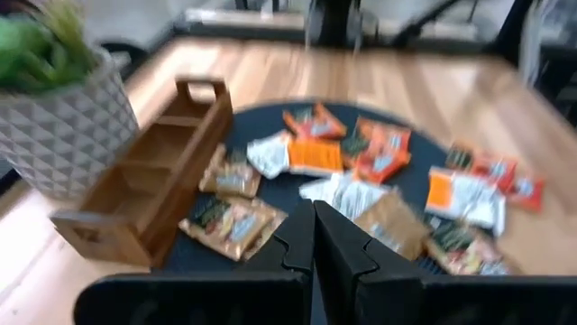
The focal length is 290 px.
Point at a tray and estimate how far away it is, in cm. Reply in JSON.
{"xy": [154, 176], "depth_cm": 29.9}
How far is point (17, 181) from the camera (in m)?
0.34
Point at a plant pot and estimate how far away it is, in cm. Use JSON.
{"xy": [62, 126], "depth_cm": 26.6}
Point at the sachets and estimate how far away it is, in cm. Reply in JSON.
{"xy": [315, 155], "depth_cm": 36.3}
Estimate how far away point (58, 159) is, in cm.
28.2
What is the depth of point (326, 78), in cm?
51.9
